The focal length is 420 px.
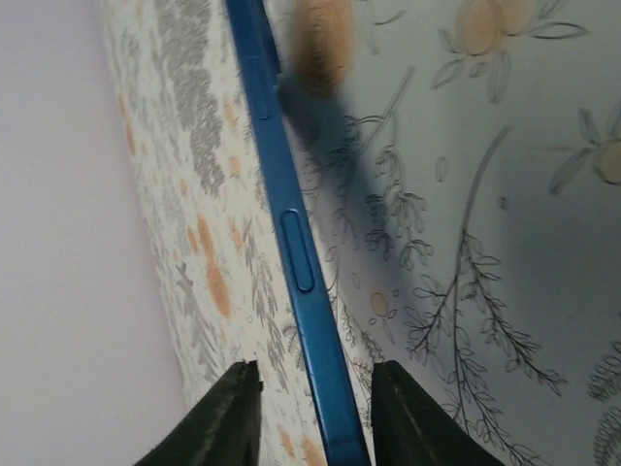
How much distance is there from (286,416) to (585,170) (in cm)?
22.7

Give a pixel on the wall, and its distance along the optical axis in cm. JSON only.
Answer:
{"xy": [10, 242], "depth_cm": 46.7}

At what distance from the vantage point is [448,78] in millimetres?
105

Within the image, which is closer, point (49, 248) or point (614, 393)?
point (614, 393)

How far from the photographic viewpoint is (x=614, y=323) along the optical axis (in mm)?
86

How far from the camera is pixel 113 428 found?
549 mm

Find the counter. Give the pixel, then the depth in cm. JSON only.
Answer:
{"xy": [524, 242], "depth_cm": 9.8}

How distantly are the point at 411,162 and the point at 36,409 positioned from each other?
22.35 inches

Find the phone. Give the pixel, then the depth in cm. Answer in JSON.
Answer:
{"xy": [297, 252], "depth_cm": 8.6}

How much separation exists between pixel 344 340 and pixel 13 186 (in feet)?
1.510

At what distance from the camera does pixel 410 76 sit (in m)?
0.115

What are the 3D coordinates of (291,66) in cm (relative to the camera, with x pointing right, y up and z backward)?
(-0.7, 6.5, -16.4)

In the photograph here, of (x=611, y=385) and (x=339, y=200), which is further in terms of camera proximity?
(x=339, y=200)

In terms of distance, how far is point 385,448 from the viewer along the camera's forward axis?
82 millimetres

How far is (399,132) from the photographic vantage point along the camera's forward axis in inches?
4.89

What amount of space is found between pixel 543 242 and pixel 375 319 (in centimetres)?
7.4

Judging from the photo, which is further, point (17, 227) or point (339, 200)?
point (17, 227)

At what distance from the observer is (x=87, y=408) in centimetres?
52.9

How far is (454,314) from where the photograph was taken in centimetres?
12.2

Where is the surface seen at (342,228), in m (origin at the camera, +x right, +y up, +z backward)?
(0.012, 0.002, -0.161)
